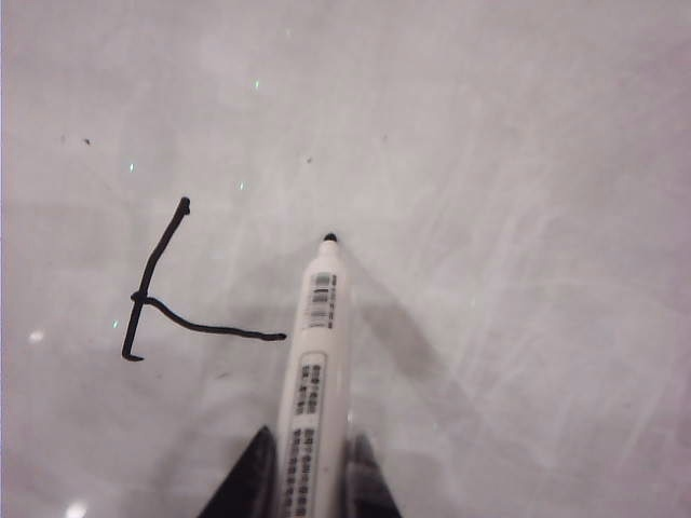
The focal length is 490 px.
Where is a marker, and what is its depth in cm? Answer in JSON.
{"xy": [313, 414], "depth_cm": 10.0}
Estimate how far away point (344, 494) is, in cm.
8.0
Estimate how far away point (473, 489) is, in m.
0.19
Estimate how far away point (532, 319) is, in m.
0.17
